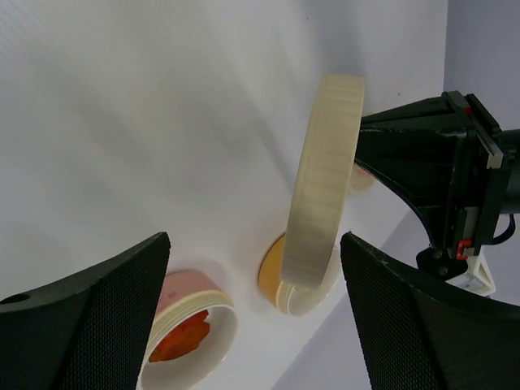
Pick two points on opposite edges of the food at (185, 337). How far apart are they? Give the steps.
Actual size ≈ 6.7 cm
Edge pixels: (150, 361), (208, 323)
Size in pixels = sqrt((208 - 150)^2 + (361 - 323)^2) = 69 px
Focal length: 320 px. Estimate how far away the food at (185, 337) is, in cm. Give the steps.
Distance from the camera = focal length * actual size / size in pixels = 320 * 6.7 / 69 = 31.1 cm
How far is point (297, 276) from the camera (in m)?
0.16
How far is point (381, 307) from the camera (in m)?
0.10
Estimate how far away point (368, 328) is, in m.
0.12
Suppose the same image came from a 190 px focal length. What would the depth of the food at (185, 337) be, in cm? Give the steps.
Distance from the camera = focal length * actual size / size in pixels = 190 * 6.7 / 69 = 18.4 cm
